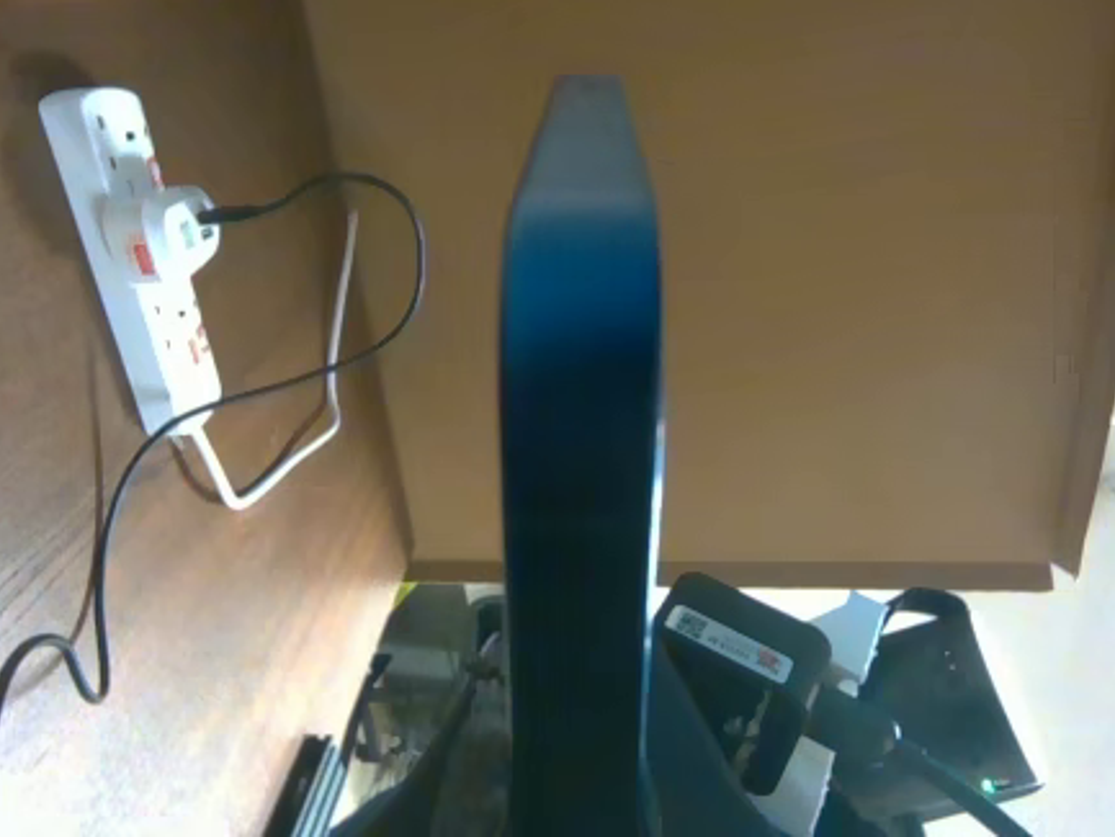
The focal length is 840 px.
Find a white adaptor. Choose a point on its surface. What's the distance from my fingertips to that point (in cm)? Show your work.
Where the fingertips would meet: at (589, 670), depth ≈ 9.5 cm
White adaptor: at (145, 240), depth ≈ 44.6 cm
Ahead = object depth - fingertip depth = 44.6 - 9.5 = 35.1 cm
Right of the fingertips ≈ -24.2 cm
Down from the fingertips ≈ -10.6 cm
Straight-line distance = √(ahead² + right² + down²) = √(35.1² + (-24.2)² + (-10.6)²) = 43.9 cm
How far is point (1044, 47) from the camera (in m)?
0.748
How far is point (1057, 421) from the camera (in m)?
0.901
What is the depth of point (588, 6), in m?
0.764
